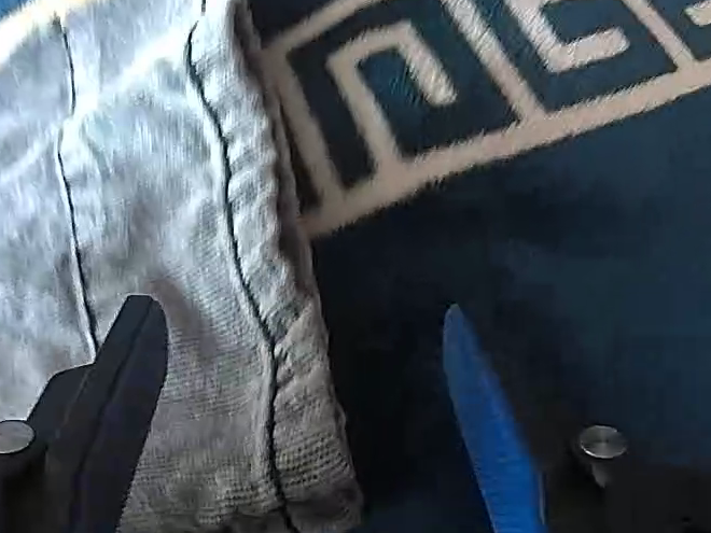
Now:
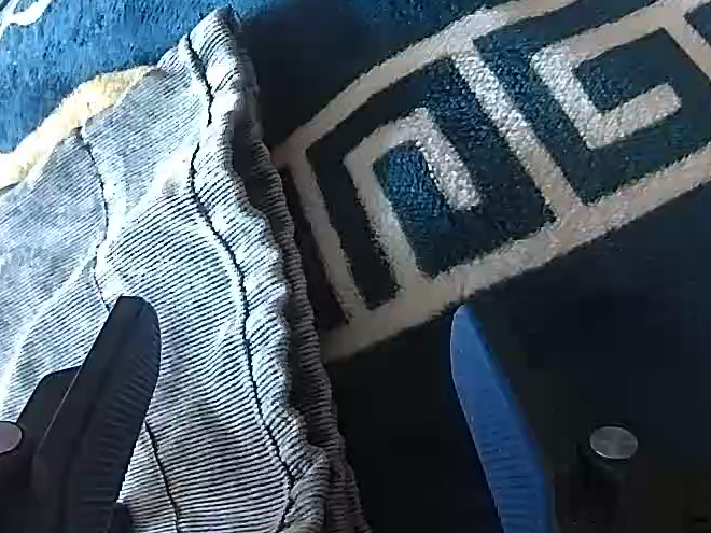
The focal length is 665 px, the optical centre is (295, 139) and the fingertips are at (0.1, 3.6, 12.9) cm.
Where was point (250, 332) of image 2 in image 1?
[232, 195]
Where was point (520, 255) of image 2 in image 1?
[490, 147]
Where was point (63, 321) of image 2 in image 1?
[7, 202]
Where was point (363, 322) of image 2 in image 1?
[337, 200]
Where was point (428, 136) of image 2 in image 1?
[409, 44]
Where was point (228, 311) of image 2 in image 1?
[207, 180]
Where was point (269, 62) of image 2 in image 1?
out of view
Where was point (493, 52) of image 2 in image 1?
out of view
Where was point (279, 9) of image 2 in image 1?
out of view
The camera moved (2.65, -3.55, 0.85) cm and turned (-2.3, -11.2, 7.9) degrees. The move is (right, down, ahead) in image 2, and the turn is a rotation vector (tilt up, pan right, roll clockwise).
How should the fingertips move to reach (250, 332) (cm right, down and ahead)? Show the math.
Match in image 1: (232, 195)
Lens distortion: small
With the camera's turn undone = (232, 195) rotated by (2.3, 11.2, -7.9) degrees = (368, 167)
Shift in y = 167 − 332 = -165 px
Pixels from centre = 167 − 139 = 28 px
Depth = (focal length × move down − pixels from centre × move ahead) ÷ shift = (665 × (-3.55) − 28 × 0.85) ÷ (-165) = (-2360.75 − 23.8) ÷ (-165) = -2384.55 ÷ (-165) = 14.5 cm
Right of the camera = (x − centre x) × depth ÷ focal length = (250 − 295) × 14.5 ÷ 665 = -1.0 cm
Down from the camera = (y − centre y) × depth ÷ focal length = (332 − 139) × 14.5 ÷ 665 = 4.2 cm
From the fingertips = (right, down, depth) − fingertips = (-1.0, 4.2, 14.5) − (0.1, 3.6, 12.9) = (-1.1, 0.6, 1.6) cm
Between the fingers? maybe
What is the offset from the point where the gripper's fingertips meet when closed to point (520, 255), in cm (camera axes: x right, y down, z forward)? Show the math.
Match in image 1: (490, 147)
Lens distortion: small
With the camera's turn undone = (490, 147) rotated by (2.3, 11.2, -7.9) degrees = (639, 81)
Shift in y = 81 − 255 = -174 px
Pixels from centre = 81 − 139 = -58 px
Depth = (focal length × move down − pixels from centre × move ahead) ÷ shift = (665 × (-3.55) − (-58) × 0.85) ÷ (-174) = (-2360.75 − (-49.3)) ÷ (-174) = -2311.45 ÷ (-174) = 13.3 cm
Right of the camera ≈ 4.8 cm
Down from the camera ≈ 2.5 cm
From the fingertips = (right, down, depth) − fingertips = (4.8, 2.5, 13.3) − (0.1, 3.6, 12.9) = (4.7, -1.1, 0.4) cm
Between the fingers? maybe
